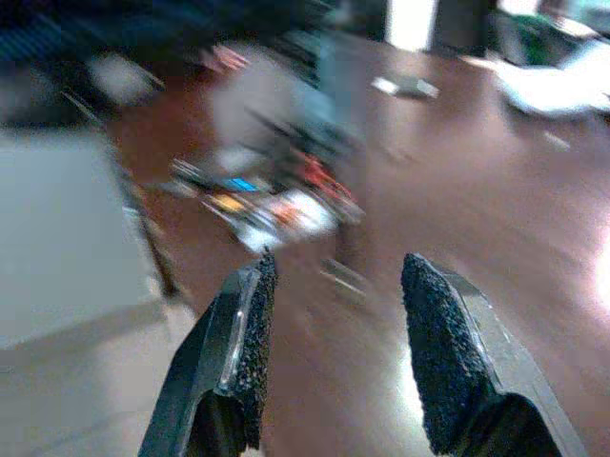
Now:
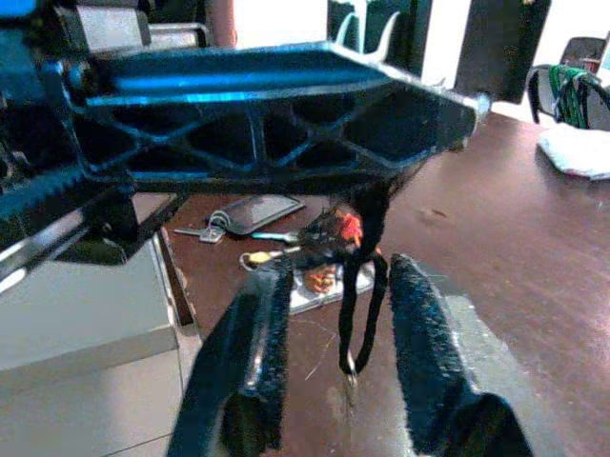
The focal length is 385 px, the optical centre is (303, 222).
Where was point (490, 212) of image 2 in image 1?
[453, 152]
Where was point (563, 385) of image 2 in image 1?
[512, 291]
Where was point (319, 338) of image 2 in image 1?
[290, 269]
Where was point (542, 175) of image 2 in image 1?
[504, 116]
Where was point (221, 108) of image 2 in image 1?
moved
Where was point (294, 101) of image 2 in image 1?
moved
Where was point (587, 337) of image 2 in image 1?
[536, 252]
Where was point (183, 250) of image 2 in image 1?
[154, 203]
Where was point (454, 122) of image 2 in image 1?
moved
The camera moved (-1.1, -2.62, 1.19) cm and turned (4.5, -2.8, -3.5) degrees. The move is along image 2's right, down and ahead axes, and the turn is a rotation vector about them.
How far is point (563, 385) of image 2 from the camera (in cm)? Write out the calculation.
Match in image 1: (512, 291)
Lens distortion: small
Without the rotation = (512, 291) rotated by (-4.5, 2.8, 3.5) degrees = (536, 339)
Parallax in y = 339 − 385 = -46 px
Pixels from centre = 339 − 222 = 117 px
Depth = (focal length × move down − pixels from centre × move ahead) / parallax = (385 × (-2.62) − 117 × 1.19) / (-46) = (-1008.7 − 139.23) / (-46) = -1147.93 / (-46) = 25.0 cm
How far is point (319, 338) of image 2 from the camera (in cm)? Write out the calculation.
Match in image 1: (290, 269)
Lens distortion: small
Without the rotation = (290, 269) rotated by (-4.5, 2.8, 3.5) degrees = (305, 300)
Parallax in y = 300 − 338 = -38 px
Pixels from centre = 300 − 222 = 78 px
Depth = (focal length × move down − pixels from centre × move ahead) / parallax = (385 × (-2.62) − 78 × 1.19) / (-38) = (-1008.7 − 92.82) / (-38) = -1101.52 / (-38) = 29.0 cm
